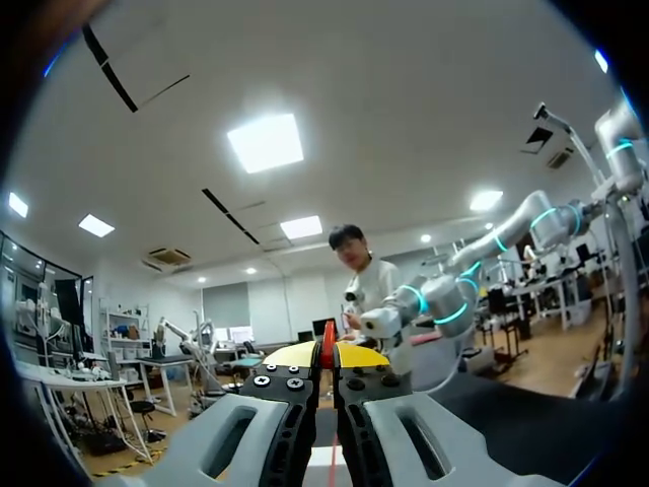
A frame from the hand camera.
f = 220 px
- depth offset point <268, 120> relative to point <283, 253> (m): -2.68
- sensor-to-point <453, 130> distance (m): 1.82
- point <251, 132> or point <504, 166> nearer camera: point <251, 132>
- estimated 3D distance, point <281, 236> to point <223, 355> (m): 3.54
